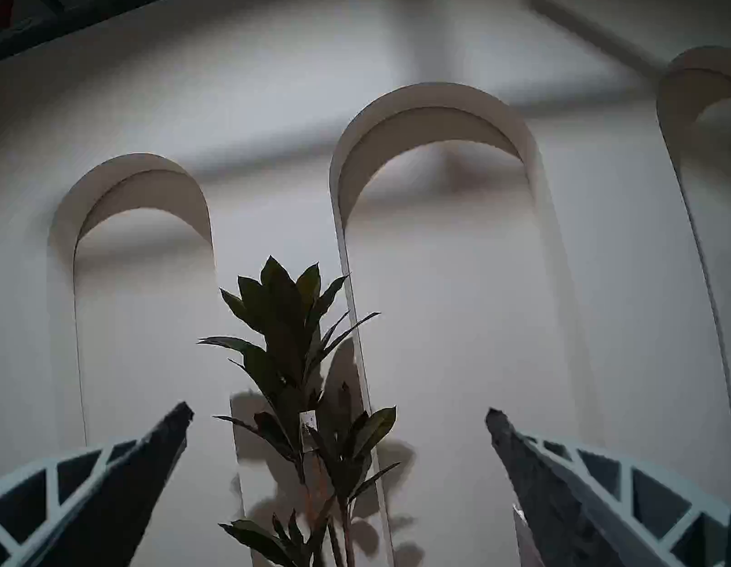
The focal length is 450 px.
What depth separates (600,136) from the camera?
1.622m

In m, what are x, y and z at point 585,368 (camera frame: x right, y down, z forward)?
(0.779, 0.294, 1.530)

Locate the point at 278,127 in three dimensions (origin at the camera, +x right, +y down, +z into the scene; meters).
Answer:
(-0.343, -0.629, 1.760)

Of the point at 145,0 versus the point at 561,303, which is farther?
the point at 145,0

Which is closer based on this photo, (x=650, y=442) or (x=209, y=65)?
(x=650, y=442)

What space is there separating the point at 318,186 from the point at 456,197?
0.570 metres

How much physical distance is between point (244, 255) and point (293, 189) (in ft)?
1.032

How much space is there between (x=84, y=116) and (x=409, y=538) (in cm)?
229.8

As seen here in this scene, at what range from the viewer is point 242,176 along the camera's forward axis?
1.739 metres

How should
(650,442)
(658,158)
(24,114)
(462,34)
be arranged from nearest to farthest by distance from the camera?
1. (650,442)
2. (658,158)
3. (462,34)
4. (24,114)

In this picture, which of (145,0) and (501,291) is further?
(145,0)

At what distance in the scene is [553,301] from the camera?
172.1 centimetres

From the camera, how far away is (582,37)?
1.701m

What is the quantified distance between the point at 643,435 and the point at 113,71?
2.640 metres

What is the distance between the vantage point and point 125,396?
5.953 ft

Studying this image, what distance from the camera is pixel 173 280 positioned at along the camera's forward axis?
188.7 cm

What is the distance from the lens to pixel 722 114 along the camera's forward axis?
1.782 m

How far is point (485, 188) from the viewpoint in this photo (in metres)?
1.828

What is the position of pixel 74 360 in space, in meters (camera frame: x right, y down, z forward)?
(-1.305, 0.335, 1.834)

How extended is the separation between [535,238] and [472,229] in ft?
0.828

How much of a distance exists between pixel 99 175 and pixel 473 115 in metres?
1.666

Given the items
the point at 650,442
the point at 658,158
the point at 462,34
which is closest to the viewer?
the point at 650,442

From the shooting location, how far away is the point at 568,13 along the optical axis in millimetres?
1727
